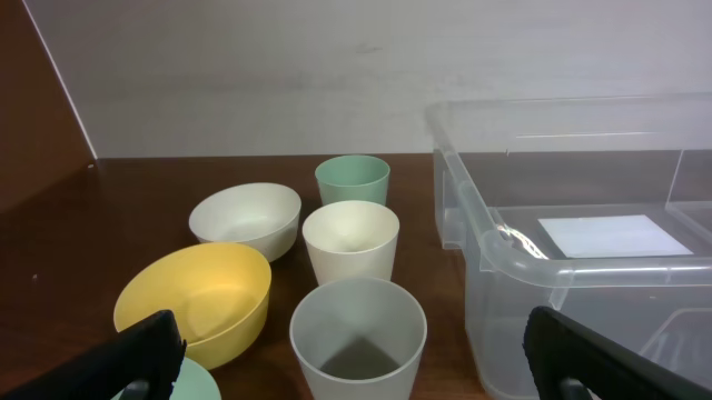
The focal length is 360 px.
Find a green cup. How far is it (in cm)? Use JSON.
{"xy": [352, 176], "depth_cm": 41.0}
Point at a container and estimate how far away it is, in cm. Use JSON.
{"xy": [584, 160], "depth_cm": 41.1}
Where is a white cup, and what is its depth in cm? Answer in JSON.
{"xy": [349, 229], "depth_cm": 33.1}
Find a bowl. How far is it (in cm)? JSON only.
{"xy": [206, 282], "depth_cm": 34.2}
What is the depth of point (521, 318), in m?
0.21
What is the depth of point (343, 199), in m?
0.35
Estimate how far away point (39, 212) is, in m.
0.51
